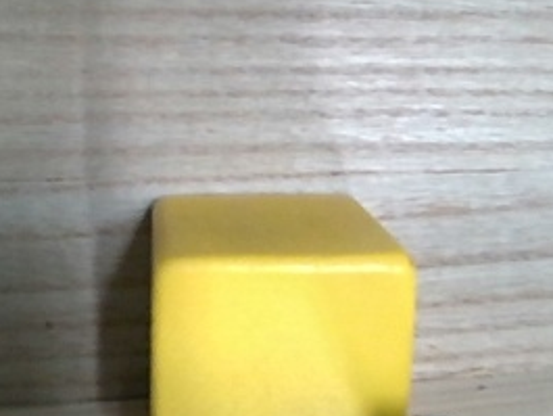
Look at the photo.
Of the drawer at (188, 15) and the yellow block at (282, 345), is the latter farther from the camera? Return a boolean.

False

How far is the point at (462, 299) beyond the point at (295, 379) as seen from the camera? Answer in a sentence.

Seen from the camera, the point at (462, 299) lies further off than the point at (295, 379) by about 0.054 m.

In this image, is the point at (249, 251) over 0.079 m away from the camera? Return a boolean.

True

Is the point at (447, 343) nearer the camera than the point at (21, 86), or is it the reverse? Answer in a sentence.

Between the point at (447, 343) and the point at (21, 86), the lens is nearest to the point at (21, 86).

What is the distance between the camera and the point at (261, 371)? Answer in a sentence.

Relative to the camera, the point at (261, 371) sits at a depth of 0.153 m.

